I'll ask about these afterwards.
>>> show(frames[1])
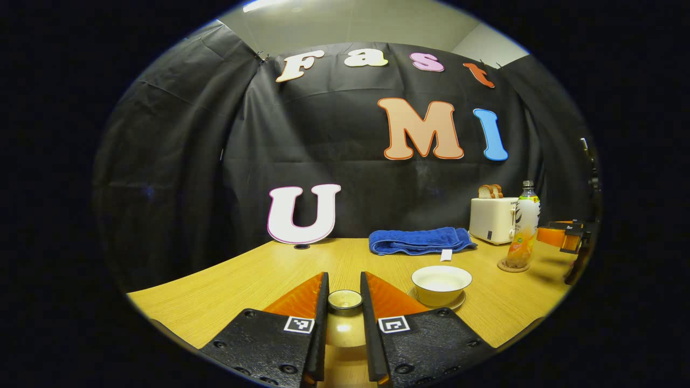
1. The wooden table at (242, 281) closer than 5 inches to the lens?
no
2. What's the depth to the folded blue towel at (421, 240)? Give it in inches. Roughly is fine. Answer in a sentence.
The estimated depth of the folded blue towel at (421, 240) from the camera is 20 inches.
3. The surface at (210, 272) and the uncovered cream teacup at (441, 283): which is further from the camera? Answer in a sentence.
Of the pair the surface at (210, 272) and the uncovered cream teacup at (441, 283), the one farther out is the surface at (210, 272).
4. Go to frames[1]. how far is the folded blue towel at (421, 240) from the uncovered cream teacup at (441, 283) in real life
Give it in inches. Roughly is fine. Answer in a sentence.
The distance of the uncovered cream teacup at (441, 283) from the folded blue towel at (421, 240) is about 13 inches.
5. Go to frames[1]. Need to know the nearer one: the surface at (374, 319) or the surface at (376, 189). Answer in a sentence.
Between the surface at (374, 319) and the surface at (376, 189), the one that comes first in depth is the surface at (374, 319).
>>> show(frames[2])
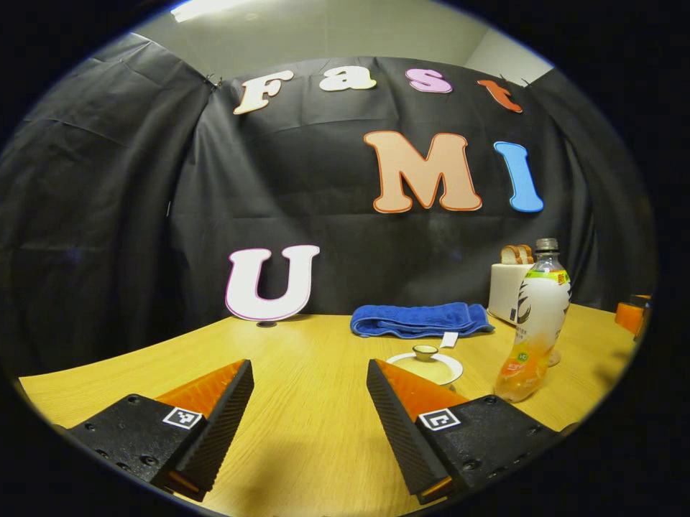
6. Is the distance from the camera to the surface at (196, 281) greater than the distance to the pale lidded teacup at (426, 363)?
yes
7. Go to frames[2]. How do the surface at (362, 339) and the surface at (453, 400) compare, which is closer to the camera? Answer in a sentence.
For the surface at (362, 339) versus the surface at (453, 400), closer to the camera is the surface at (453, 400).
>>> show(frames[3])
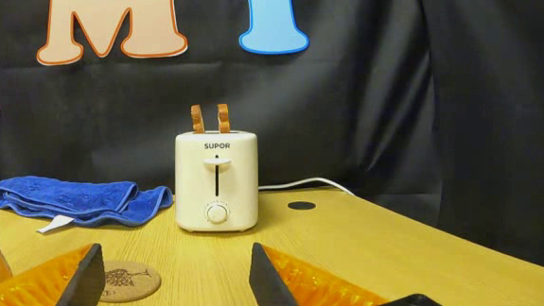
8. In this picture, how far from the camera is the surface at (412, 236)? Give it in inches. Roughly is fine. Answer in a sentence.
The estimated depth of the surface at (412, 236) from the camera is 17 inches.
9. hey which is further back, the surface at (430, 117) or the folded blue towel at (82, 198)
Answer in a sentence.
For the surface at (430, 117) versus the folded blue towel at (82, 198), the deeper object is the surface at (430, 117).
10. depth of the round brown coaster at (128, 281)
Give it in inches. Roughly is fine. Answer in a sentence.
The round brown coaster at (128, 281) appears at a camera distance of 11 inches.
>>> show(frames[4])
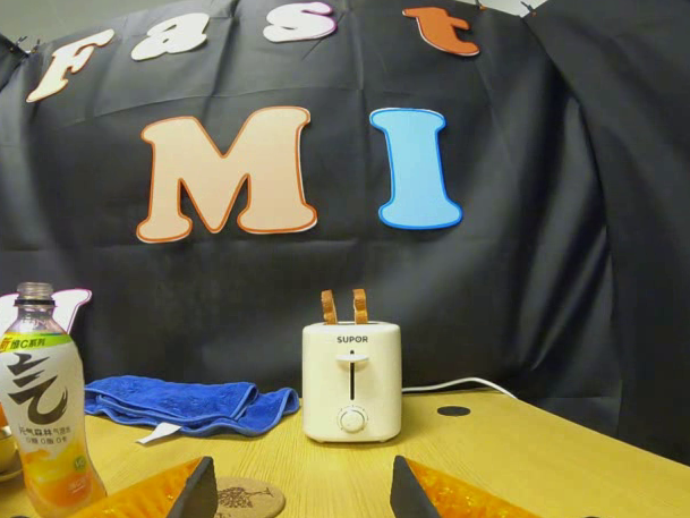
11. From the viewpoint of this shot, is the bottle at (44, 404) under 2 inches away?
no
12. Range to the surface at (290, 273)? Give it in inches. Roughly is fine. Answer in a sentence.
The surface at (290, 273) sits 29 inches from the camera.
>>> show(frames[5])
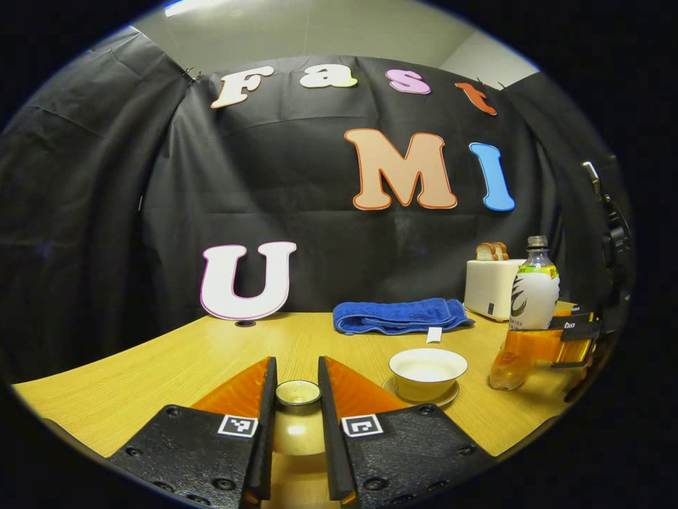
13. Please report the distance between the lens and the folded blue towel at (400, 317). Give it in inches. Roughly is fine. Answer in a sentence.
The picture puts the folded blue towel at (400, 317) at a depth of 21 inches.
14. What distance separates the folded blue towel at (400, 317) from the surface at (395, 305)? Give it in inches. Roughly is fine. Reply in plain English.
Straight-line distance, the folded blue towel at (400, 317) to the surface at (395, 305): 3 inches.
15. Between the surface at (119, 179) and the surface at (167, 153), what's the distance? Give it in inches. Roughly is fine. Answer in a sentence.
Going straight from the surface at (119, 179) to the surface at (167, 153) covers 10 inches.
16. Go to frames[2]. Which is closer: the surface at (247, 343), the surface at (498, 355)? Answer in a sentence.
The surface at (247, 343) and the surface at (498, 355) differ in depth, and the closer of them is the surface at (498, 355).
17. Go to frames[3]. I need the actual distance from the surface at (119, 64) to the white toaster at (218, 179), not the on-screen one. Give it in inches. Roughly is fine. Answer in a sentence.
The white toaster at (218, 179) lies at a distance from the surface at (119, 64) of about 17 inches.
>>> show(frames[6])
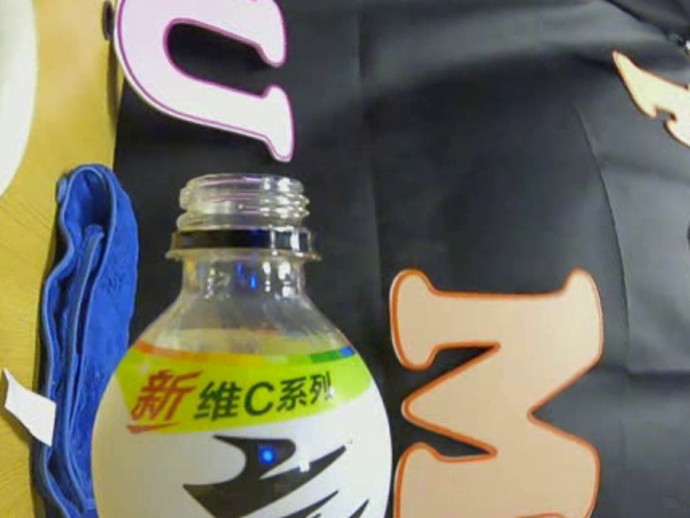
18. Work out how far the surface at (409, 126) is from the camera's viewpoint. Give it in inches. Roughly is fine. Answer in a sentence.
The surface at (409, 126) has a depth from the camera of 31 inches.
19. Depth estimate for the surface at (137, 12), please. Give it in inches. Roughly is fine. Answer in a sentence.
In camera coordinates, the surface at (137, 12) has a depth of 23 inches.
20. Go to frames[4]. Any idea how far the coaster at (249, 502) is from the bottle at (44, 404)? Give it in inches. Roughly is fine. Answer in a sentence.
In the real scene, the coaster at (249, 502) and the bottle at (44, 404) are separated by 8 inches, point to point.
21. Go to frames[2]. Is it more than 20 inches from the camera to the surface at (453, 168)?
yes
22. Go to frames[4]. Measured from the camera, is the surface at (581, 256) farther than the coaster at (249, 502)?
yes
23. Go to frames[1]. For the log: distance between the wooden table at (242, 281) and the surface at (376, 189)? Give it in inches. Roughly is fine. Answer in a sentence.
The distance of the wooden table at (242, 281) from the surface at (376, 189) is about 25 inches.
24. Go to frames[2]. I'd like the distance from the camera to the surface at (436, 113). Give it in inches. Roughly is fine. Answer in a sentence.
The camera sees the surface at (436, 113) at a depth of 27 inches.
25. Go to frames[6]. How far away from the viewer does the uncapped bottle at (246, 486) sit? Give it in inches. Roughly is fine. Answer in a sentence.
The camera's distance to the uncapped bottle at (246, 486) comes out to 3 inches.
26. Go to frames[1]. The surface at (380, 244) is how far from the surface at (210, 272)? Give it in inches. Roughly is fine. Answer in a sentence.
Between the surface at (210, 272) and the surface at (380, 244), the distance is 20 inches.
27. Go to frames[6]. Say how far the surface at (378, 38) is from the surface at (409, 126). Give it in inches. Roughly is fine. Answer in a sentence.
As the crow flies, the surface at (378, 38) to the surface at (409, 126) is 8 inches.
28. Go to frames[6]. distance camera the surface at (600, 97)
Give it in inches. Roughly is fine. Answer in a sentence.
The depth of the surface at (600, 97) is 35 inches.
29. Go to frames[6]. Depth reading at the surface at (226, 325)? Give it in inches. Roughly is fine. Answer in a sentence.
The camera depth at the surface at (226, 325) is 4 inches.
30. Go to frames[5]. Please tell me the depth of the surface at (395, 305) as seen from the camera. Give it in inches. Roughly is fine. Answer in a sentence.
The estimated depth of the surface at (395, 305) from the camera is 24 inches.
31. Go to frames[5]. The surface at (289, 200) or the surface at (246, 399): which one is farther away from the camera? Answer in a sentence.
Looking at the surface at (289, 200) and the surface at (246, 399), the one further back is the surface at (289, 200).
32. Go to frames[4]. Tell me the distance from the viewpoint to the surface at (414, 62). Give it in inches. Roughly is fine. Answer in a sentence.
Seen from the camera, the surface at (414, 62) lies at a depth of 32 inches.
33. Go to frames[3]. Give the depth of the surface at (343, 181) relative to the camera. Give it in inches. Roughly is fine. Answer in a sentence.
Looking through the camera, the surface at (343, 181) is about 32 inches away.
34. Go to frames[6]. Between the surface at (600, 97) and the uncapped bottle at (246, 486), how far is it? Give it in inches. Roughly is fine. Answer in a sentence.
The actual distance between the uncapped bottle at (246, 486) and the surface at (600, 97) is close to 42 inches.
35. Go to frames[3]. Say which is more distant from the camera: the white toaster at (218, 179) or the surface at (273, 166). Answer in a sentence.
Comparing how far the white toaster at (218, 179) and the surface at (273, 166) are from the camera, the farther is the surface at (273, 166).
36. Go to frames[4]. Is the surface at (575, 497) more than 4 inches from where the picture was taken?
yes
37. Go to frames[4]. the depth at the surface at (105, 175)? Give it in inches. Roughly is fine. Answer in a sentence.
Looking through the camera, the surface at (105, 175) is about 29 inches away.
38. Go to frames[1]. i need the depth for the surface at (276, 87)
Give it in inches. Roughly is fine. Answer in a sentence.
The picture puts the surface at (276, 87) at a depth of 30 inches.
